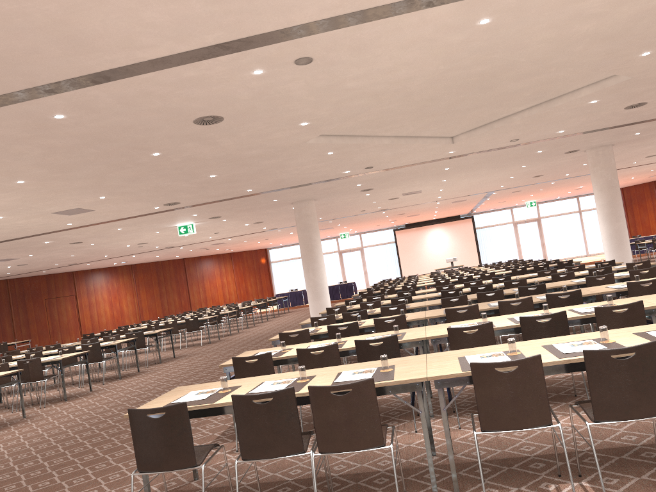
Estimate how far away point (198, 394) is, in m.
4.58
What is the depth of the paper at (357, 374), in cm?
437.0
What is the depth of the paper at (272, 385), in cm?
447.4
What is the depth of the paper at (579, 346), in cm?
409.1
